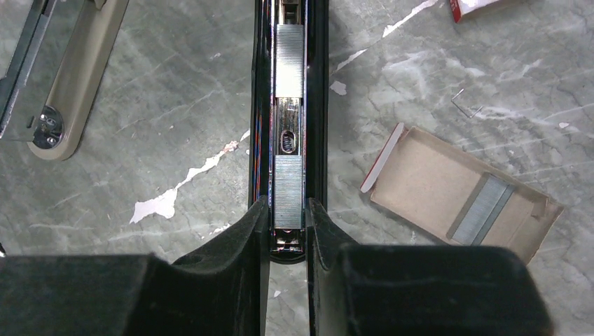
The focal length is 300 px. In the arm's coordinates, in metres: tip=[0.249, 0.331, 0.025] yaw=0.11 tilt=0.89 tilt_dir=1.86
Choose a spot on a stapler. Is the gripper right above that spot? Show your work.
Stapler: at (50, 82)
Spot straight below the gripper: (298, 200)
Error right in the picture ≈ -0.143 m
Error up in the picture ≈ 0.067 m
Picture right, in the arm's axes = (cos(yaw), sin(yaw)) = (cos(0.11), sin(0.11)) = (0.994, 0.110)
Picture up, in the arm's axes = (-sin(yaw), cos(yaw)) = (-0.110, 0.994)
Move = error right × picture right + error up × picture up = -0.143 × (0.994, 0.110) + 0.067 × (-0.110, 0.994) = (-0.150, 0.051) m
New position = tip + move = (0.249, 0.331) + (-0.150, 0.051) = (0.099, 0.382) m
Length of the move = √((-0.150)² + 0.051²) = 0.158 m
Lined up (within 0.02 m)? 0.158 ≥ 0.02, so no
